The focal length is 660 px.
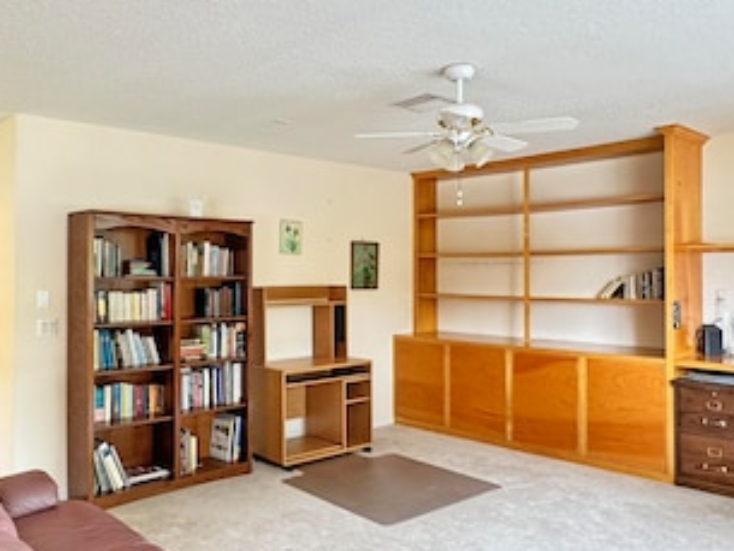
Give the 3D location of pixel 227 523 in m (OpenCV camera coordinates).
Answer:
(-0.80, 1.40, 3.63)

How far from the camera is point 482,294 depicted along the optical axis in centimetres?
627

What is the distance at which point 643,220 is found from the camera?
210 inches

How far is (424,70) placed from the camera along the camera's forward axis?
3.28 metres

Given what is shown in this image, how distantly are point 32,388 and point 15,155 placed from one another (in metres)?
1.43

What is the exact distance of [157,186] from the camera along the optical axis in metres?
4.50

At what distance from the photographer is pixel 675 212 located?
189 inches

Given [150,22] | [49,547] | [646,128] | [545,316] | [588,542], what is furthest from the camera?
[545,316]

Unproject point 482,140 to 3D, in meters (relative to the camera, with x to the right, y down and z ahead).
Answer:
(0.53, -0.64, 3.27)

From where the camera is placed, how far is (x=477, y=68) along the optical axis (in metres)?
3.28

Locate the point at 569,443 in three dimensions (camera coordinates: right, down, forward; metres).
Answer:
(1.48, 1.27, 5.12)

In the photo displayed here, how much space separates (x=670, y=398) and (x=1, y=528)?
435 centimetres

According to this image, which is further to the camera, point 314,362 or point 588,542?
point 314,362

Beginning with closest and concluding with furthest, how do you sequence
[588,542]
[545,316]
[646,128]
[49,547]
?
[49,547] → [588,542] → [646,128] → [545,316]

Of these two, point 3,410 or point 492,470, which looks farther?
point 492,470

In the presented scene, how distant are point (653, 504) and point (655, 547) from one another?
74 centimetres

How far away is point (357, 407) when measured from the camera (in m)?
5.40

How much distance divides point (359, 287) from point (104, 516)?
379cm

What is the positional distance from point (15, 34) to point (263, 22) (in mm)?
1021

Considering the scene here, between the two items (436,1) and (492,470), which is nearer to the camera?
(436,1)

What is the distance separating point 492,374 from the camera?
5598mm

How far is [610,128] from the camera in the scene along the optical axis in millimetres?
4702

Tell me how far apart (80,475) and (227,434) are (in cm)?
110
